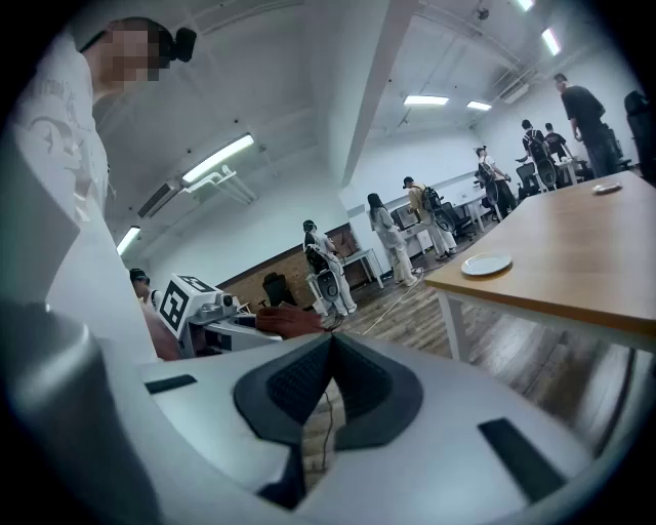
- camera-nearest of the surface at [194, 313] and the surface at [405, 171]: the surface at [194, 313]
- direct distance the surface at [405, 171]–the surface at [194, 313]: 4.08 m
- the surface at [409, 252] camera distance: 3.34 m
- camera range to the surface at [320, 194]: 3.06 m
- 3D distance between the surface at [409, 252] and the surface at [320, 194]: 2.36 m
